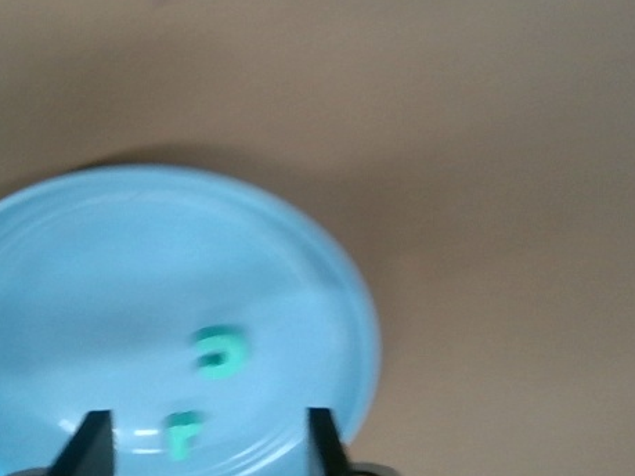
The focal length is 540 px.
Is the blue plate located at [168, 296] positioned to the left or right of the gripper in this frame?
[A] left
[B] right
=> [A]
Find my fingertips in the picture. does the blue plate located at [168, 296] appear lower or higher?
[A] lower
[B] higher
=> [B]
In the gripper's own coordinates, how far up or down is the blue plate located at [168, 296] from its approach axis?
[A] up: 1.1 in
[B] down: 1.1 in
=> [A]
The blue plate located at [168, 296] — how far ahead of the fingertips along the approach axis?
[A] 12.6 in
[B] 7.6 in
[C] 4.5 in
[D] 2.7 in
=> [D]
